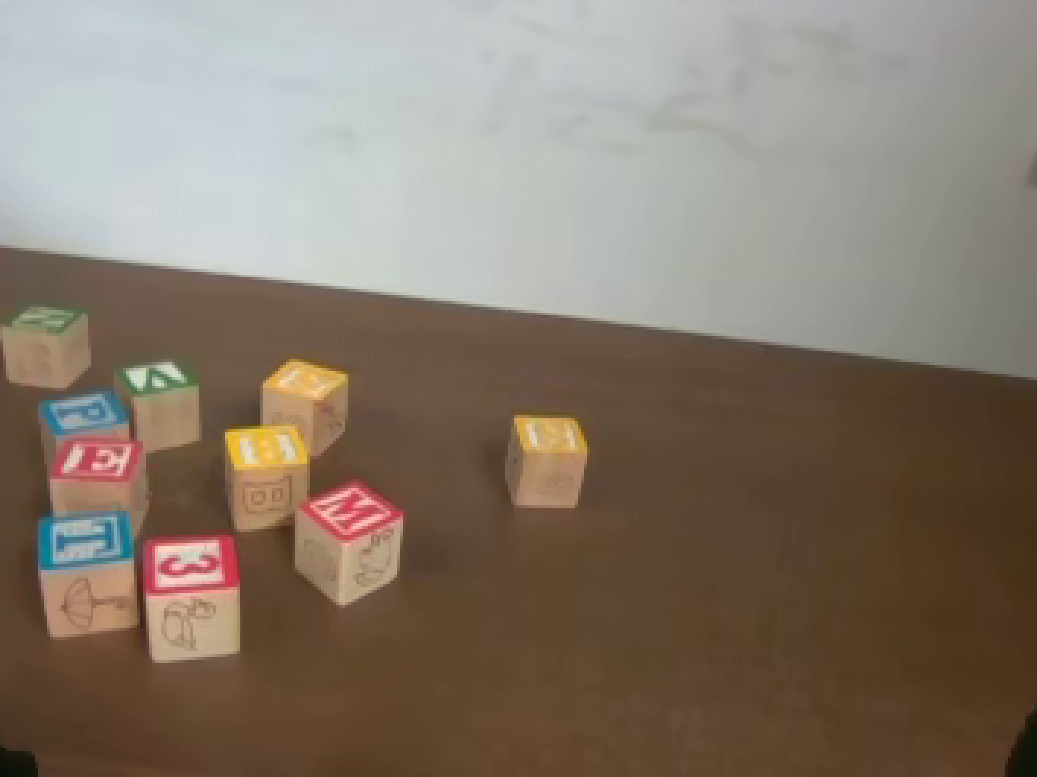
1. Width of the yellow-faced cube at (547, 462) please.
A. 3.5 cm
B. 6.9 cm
A. 3.5 cm
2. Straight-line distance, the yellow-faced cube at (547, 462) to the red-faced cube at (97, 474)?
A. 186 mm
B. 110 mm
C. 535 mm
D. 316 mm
A. 186 mm
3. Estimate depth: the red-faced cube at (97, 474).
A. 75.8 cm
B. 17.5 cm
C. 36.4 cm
C. 36.4 cm
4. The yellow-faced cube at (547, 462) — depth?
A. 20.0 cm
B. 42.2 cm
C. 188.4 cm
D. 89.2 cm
B. 42.2 cm
